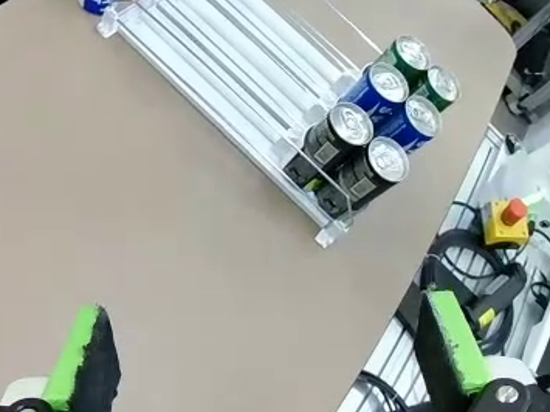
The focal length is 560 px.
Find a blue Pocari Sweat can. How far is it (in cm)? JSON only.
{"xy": [381, 92], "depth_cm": 59.1}
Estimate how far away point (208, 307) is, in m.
0.556
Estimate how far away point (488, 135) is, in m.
1.089
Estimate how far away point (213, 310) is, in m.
0.557
